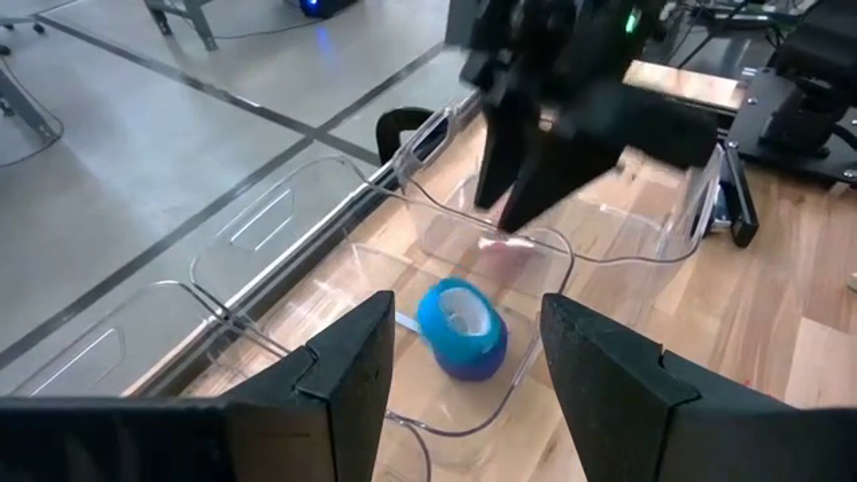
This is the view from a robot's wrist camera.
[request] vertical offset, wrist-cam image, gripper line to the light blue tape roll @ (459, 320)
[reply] Looks like 11.5 centimetres down.
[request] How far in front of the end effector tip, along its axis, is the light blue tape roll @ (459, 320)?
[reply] I'd say 20.1 centimetres.
